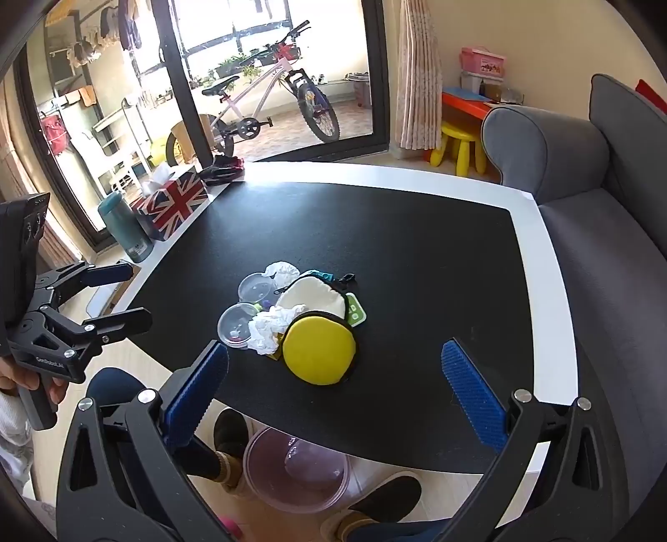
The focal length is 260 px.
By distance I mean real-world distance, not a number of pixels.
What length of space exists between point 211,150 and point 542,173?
4.954ft

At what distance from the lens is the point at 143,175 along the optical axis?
6.667 feet

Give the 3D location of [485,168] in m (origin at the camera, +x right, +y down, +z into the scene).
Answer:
(0.913, -0.613, 1.253)

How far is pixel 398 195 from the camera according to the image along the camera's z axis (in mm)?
462

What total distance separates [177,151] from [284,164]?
131.2cm

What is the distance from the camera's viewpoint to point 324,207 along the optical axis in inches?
18.18

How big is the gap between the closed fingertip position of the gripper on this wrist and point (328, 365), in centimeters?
12.2

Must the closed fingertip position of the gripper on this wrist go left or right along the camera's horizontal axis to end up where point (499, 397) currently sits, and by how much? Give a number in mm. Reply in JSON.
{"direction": "right", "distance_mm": 54}

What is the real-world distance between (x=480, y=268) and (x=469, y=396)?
0.997 feet

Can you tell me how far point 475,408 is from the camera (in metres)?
0.07

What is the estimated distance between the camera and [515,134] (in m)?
0.42

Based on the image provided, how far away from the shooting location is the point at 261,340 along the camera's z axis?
26.3 cm

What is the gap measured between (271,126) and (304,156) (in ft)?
1.32

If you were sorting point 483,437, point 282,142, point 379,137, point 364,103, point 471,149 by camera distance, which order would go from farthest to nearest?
point 364,103, point 282,142, point 379,137, point 471,149, point 483,437

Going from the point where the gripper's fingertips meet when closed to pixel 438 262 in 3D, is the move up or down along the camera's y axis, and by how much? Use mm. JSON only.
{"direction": "up", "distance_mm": 48}

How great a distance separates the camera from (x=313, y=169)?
1.862 feet

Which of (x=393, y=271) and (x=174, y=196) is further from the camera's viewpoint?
(x=174, y=196)

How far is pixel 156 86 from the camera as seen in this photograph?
1728mm

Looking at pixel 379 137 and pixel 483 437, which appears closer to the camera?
pixel 483 437

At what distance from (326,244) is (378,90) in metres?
1.33

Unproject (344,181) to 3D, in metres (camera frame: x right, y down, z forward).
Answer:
(0.025, -0.186, 0.514)

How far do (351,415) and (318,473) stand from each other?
0.45 meters

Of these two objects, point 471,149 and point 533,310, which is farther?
point 471,149

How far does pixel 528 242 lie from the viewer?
1.140 ft

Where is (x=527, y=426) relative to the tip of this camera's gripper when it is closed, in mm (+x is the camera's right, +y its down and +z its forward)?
(54, 8, -83)

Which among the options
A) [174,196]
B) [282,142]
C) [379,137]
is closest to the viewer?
[174,196]

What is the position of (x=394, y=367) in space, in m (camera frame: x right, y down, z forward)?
(0.067, 0.107, 0.262)
